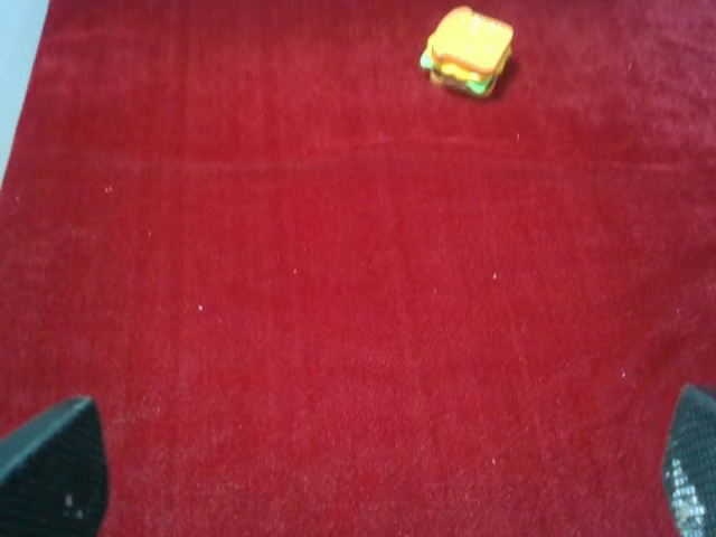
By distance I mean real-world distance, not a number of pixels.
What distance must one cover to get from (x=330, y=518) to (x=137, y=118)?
0.292 metres

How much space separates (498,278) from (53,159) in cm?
29.3

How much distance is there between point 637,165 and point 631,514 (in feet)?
0.770

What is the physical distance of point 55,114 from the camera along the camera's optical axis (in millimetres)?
462

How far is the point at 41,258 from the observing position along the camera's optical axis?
40.2 cm

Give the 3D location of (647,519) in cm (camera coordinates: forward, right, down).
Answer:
(34.2, 14.5, 12.7)

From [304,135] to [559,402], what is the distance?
0.780ft

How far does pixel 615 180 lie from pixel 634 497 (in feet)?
0.685

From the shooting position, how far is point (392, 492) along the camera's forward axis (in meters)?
0.342

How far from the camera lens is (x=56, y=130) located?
45.5 centimetres

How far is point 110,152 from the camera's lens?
0.447 metres

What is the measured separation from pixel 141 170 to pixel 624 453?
13.06 inches

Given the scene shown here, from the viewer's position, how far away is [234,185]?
439mm

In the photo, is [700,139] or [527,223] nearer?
[527,223]

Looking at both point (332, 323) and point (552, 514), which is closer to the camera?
point (552, 514)

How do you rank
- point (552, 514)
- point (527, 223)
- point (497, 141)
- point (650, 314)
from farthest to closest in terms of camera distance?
1. point (497, 141)
2. point (527, 223)
3. point (650, 314)
4. point (552, 514)

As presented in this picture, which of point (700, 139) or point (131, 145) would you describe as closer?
point (131, 145)

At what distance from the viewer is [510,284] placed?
411mm

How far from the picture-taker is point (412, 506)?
13.35 inches

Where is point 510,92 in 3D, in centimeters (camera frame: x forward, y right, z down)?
(49.8, 11.2, -12.6)

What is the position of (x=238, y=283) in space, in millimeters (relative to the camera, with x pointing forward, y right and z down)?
(401, -69, 11)

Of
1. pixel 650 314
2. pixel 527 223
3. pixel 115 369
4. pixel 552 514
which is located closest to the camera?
pixel 552 514

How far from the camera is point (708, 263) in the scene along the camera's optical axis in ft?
1.403
